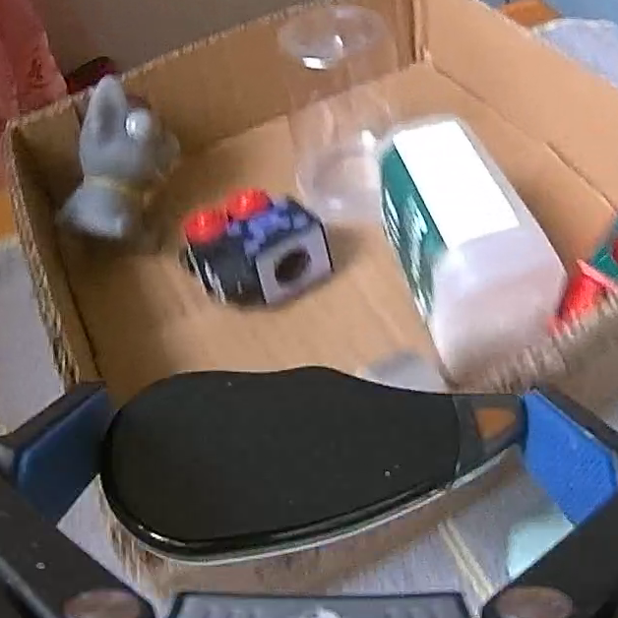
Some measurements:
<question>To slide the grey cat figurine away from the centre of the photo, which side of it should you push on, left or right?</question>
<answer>Right.</answer>
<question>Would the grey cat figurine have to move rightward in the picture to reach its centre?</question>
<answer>Yes.</answer>
